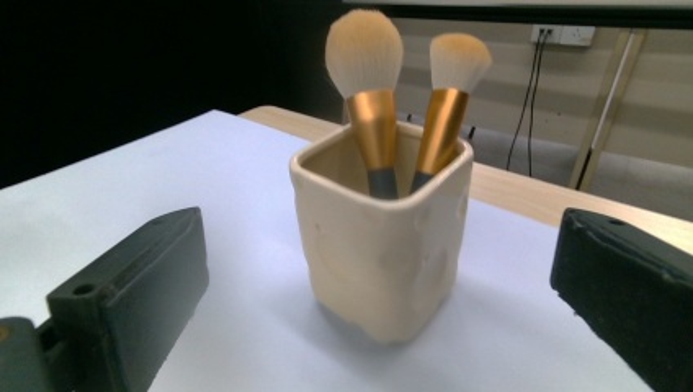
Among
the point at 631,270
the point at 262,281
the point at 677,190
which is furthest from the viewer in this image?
the point at 677,190

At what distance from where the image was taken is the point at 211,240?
310 millimetres

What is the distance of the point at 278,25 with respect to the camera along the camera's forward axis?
103.3 cm

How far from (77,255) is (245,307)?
0.176 m

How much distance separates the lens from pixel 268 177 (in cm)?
39.5

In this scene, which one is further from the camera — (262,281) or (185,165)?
(185,165)

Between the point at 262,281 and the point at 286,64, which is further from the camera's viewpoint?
the point at 286,64

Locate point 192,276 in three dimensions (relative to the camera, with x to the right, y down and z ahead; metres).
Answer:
(-0.035, 0.019, 0.080)

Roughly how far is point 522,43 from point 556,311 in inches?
47.61

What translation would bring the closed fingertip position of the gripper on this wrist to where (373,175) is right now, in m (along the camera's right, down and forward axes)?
(0.007, -0.018, 0.098)

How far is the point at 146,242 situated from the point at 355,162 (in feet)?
0.566

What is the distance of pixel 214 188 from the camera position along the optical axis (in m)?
0.384

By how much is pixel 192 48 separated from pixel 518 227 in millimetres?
840

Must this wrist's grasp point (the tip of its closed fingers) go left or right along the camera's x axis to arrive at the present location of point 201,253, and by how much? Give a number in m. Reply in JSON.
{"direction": "left", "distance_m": 0.043}

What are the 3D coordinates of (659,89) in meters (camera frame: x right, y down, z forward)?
(0.917, -0.310, 1.031)

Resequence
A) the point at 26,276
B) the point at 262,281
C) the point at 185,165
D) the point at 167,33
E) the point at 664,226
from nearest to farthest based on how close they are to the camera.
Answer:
the point at 262,281, the point at 26,276, the point at 664,226, the point at 185,165, the point at 167,33

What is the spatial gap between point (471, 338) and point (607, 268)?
6.40 inches

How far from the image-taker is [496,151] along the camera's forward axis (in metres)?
1.681

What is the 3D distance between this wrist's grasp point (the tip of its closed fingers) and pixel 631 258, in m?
0.065

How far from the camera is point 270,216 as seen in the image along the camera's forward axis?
13.14 inches

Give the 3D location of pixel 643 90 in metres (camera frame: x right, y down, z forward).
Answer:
(0.891, -0.313, 1.056)

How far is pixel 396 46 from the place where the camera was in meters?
0.205

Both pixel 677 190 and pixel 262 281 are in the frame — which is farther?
pixel 677 190

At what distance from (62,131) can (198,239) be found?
79.8 centimetres

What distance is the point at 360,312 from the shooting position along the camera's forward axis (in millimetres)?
208

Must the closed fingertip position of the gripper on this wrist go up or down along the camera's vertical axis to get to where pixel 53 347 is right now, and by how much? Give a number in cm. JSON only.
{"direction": "down", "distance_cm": 1.7}

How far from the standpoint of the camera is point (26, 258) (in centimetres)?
30.9
